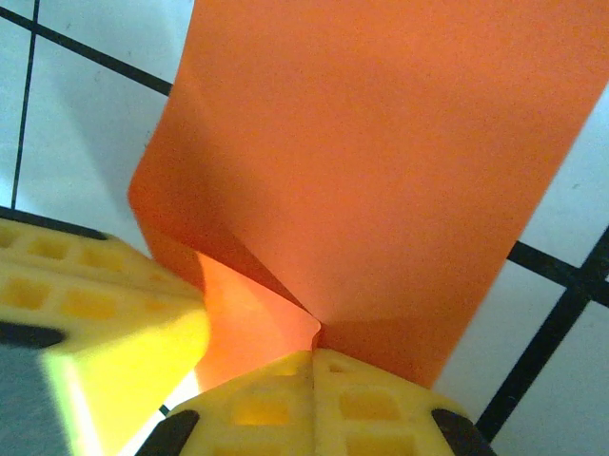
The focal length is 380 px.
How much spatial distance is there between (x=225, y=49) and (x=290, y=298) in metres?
0.068

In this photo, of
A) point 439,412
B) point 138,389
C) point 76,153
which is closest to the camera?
point 439,412

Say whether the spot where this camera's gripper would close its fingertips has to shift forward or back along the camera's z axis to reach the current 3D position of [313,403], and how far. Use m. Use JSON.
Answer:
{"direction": "back", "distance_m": 0.027}

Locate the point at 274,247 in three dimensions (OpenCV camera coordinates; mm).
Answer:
(-8, 4, 97)

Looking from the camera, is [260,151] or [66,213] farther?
[66,213]

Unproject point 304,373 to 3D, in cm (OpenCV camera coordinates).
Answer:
(0.0, 2.9, 7.7)

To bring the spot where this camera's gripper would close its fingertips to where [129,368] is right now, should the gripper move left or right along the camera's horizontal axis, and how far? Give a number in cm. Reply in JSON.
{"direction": "left", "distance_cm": 3.9}

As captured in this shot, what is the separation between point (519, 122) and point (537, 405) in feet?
0.173

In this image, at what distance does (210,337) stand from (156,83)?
80 mm

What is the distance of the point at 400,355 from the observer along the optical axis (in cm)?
8.3

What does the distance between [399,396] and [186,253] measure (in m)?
0.074

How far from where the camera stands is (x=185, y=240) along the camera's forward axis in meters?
0.114

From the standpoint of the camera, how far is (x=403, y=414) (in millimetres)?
63

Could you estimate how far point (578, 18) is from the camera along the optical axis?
0.201 ft

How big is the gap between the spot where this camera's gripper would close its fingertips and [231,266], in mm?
36

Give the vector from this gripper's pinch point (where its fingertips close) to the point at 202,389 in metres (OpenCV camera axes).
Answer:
(-0.034, 0.015, 0.023)

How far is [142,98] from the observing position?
4.69 inches

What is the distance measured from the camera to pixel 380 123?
0.080m

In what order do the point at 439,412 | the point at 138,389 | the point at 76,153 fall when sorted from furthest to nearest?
the point at 76,153 → the point at 138,389 → the point at 439,412

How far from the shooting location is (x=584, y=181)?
0.207 ft

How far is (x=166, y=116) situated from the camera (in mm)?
114

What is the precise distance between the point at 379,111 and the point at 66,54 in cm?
12.7

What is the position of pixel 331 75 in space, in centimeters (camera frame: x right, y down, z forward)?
(0.6, -3.5, 8.5)

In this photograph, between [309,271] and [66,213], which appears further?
[66,213]

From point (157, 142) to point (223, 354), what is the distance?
0.068 meters

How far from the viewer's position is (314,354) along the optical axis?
8.5 centimetres

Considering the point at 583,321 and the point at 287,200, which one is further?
the point at 287,200
